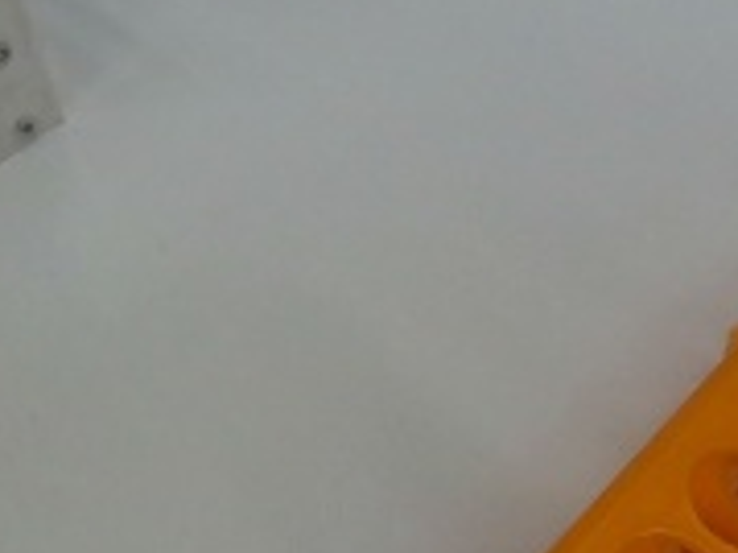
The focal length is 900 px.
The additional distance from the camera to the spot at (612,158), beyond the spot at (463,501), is seven centimetres.
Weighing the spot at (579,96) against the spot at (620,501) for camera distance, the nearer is the spot at (620,501).
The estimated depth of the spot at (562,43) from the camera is thirty-two centimetres.
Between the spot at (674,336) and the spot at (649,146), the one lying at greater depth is the spot at (649,146).
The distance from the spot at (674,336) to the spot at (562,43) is thirteen centimetres.
